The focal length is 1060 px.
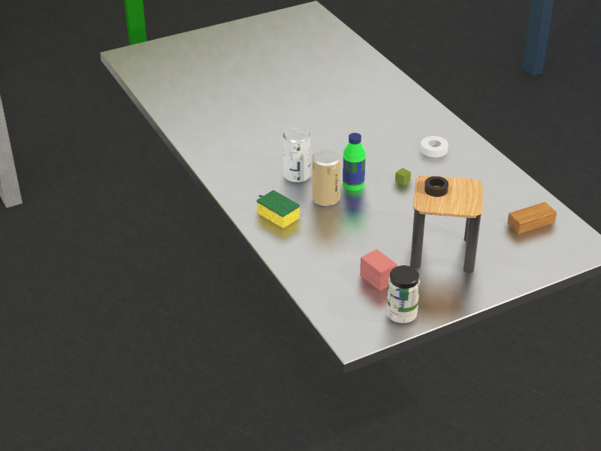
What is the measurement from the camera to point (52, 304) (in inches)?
135.76

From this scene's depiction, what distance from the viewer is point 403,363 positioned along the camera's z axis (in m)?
3.231

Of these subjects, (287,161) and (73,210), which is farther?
(73,210)

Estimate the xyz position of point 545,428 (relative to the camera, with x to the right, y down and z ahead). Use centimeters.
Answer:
(69.5, 57.7, 302.3)

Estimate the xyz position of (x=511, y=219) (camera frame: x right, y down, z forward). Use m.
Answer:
(0.482, -0.015, 2.426)

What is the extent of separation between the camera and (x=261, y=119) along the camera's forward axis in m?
2.810

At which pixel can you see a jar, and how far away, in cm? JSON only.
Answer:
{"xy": [403, 294], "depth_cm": 213.1}

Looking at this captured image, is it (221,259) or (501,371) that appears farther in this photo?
(221,259)

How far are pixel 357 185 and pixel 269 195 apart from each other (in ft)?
0.725

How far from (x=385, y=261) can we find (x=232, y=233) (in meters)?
1.535

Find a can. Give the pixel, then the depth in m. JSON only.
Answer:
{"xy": [297, 154], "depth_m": 2.528}

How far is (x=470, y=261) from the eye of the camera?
2292 millimetres

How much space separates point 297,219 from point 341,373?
0.877 m

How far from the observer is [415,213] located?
7.339 feet

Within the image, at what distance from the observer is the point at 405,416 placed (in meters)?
3.061

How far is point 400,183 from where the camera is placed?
2.576m

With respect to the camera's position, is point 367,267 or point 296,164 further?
point 296,164

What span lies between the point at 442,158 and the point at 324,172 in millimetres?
375

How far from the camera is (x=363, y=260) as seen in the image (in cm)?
227.3
